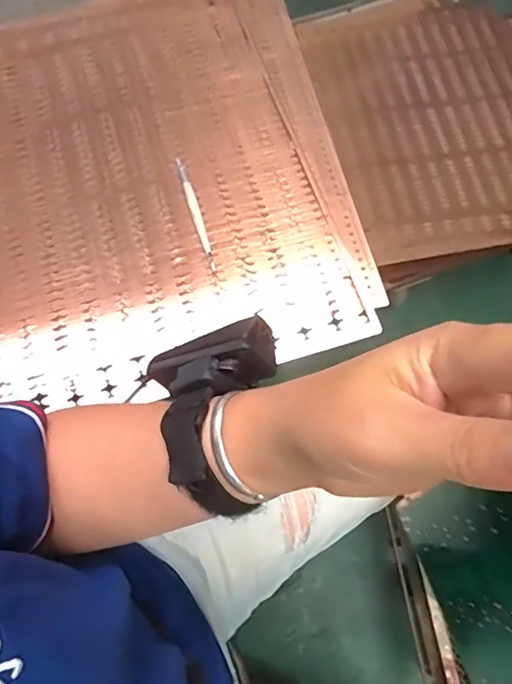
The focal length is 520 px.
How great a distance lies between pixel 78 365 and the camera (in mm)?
501

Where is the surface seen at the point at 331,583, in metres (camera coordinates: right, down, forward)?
(0.135, 0.432, 0.903)

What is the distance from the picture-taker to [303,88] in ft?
2.127

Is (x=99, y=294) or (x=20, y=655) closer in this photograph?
(x=20, y=655)

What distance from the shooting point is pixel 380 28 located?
105.8 centimetres

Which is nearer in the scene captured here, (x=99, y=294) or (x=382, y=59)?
(x=99, y=294)

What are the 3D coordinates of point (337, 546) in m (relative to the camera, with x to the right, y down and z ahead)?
(0.147, 0.370, 0.918)

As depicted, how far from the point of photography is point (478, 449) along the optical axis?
14.7cm

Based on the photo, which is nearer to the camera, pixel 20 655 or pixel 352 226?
pixel 20 655

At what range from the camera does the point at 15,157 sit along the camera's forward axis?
0.599 meters

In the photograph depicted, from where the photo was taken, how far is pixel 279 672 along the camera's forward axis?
33.62 inches

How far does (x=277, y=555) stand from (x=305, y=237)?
329mm

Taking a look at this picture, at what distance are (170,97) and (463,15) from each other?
0.747 meters

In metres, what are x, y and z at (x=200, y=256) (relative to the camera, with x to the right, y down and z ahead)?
(-0.058, -0.087, 0.543)

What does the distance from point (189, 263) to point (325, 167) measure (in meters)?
0.193

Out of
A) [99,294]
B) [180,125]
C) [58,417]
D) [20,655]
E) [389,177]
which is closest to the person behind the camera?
[20,655]

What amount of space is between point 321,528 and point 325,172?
387 millimetres

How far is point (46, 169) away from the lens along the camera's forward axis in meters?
0.591

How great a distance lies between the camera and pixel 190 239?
1.805 feet

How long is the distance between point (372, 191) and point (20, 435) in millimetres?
745

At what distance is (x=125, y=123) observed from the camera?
2.016ft

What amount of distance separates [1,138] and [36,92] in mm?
75

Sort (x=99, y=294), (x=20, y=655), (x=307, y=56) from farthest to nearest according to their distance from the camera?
1. (x=307, y=56)
2. (x=99, y=294)
3. (x=20, y=655)
